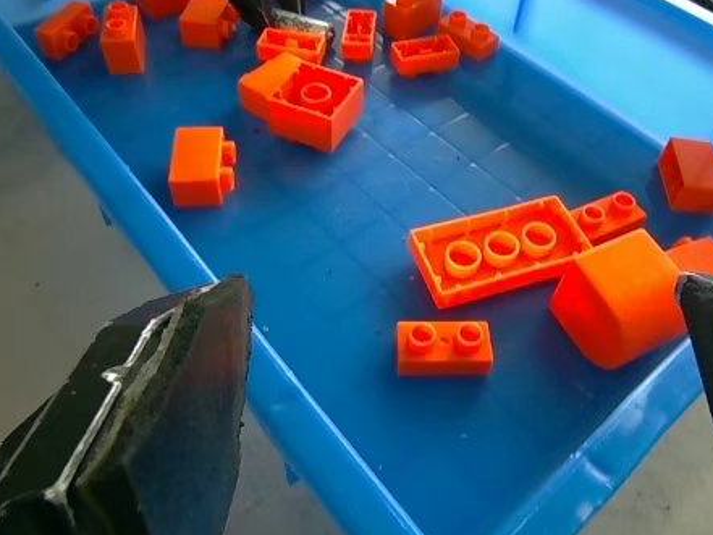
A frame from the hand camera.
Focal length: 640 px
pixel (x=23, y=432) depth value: 6.3cm.
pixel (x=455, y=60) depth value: 29.6cm.
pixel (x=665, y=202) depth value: 25.1cm.
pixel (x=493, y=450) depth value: 18.7cm.
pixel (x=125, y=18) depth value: 28.7cm.
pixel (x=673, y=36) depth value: 24.9cm.
